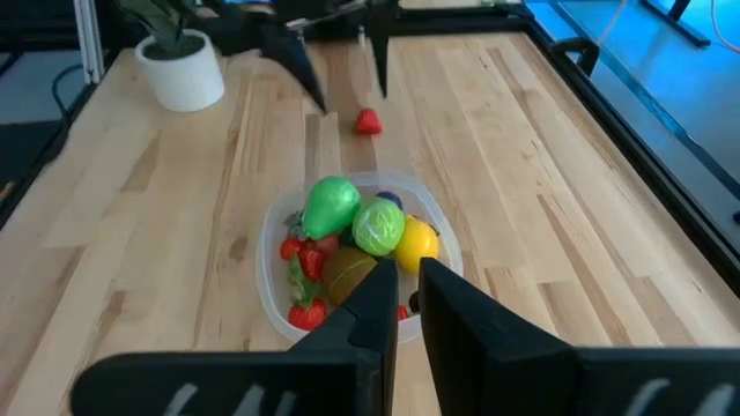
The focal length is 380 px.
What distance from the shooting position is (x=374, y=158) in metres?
0.490

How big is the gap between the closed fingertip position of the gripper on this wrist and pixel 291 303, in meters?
0.265

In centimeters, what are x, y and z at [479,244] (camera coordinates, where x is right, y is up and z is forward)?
(11.2, -3.7, 40.0)

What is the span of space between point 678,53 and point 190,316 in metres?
3.853

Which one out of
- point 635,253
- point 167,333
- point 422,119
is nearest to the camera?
point 167,333

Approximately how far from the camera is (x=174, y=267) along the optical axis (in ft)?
1.242

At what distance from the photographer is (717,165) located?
2091 millimetres

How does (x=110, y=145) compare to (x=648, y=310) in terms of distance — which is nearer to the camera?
(x=648, y=310)

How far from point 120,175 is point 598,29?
3.817 meters

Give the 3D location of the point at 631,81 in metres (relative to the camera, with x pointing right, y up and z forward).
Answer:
(1.852, 0.925, 2.660)

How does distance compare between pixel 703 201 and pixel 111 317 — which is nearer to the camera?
pixel 111 317

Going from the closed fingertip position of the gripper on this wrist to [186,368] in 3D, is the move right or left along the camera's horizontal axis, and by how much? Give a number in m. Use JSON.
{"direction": "left", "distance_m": 0.028}

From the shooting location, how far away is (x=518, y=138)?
0.521 metres

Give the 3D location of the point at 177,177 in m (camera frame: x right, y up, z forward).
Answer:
(-0.246, 0.041, 0.466)

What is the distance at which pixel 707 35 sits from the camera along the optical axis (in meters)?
3.031

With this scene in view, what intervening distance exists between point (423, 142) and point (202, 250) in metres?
0.307

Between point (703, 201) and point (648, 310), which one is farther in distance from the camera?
point (703, 201)

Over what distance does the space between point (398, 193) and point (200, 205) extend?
0.759 ft

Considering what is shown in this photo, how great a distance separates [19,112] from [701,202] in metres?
0.920

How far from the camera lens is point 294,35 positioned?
319 mm

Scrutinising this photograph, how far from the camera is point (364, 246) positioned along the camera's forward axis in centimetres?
32.9

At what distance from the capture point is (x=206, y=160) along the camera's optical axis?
487 millimetres

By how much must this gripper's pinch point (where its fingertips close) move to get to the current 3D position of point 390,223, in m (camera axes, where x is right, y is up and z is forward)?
(0.004, 0.007, 0.222)

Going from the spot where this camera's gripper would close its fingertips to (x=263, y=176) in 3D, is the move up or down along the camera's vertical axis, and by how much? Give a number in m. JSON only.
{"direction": "up", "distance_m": 0.061}

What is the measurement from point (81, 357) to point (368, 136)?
15.34 inches

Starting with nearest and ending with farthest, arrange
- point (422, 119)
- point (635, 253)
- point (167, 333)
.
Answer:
point (167, 333)
point (635, 253)
point (422, 119)

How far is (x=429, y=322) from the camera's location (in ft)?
0.301
